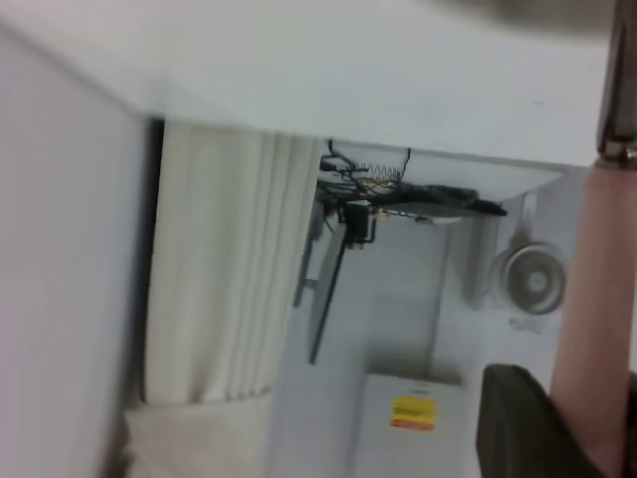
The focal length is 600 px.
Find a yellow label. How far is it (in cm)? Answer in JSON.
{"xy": [410, 414], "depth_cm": 224.6}
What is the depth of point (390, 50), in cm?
36.3
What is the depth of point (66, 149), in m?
0.49
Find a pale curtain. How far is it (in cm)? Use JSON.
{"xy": [229, 269], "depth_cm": 66.5}
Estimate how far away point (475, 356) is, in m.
2.22
